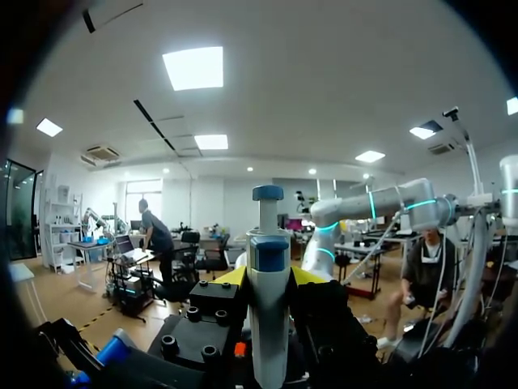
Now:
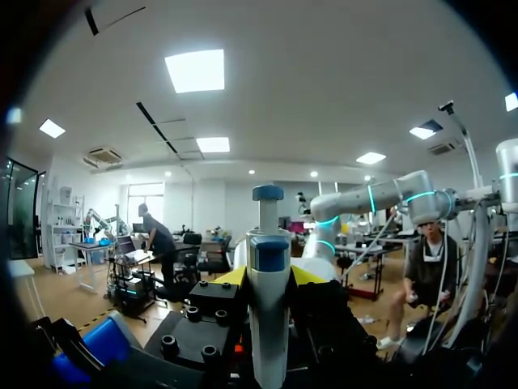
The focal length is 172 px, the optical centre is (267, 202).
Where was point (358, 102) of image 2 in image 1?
[359, 101]
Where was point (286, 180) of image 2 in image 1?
[284, 177]
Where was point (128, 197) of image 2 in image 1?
[126, 194]
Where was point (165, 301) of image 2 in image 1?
[164, 300]
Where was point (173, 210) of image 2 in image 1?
[171, 207]
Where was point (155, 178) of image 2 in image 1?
[153, 175]
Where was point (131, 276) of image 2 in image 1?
[130, 275]
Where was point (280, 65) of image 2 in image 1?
[280, 63]
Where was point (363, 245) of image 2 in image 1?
[361, 244]
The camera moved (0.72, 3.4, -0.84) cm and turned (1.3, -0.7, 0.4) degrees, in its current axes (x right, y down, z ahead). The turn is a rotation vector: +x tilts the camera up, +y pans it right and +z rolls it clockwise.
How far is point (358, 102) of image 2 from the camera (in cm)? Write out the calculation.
Same point in image 1: (359, 101)
Lens distortion: too large to triangulate
Depth: about 179.8 cm
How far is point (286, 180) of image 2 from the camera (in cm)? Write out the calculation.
Same point in image 1: (284, 177)
Lens distortion: small
Corrected for the turn = (284, 177) rotated by (-1.3, 0.7, -0.4) degrees = (286, 181)
Parallax in y = 181 - 180 = 1 px, too small to triangulate
Depth: about 545.1 cm
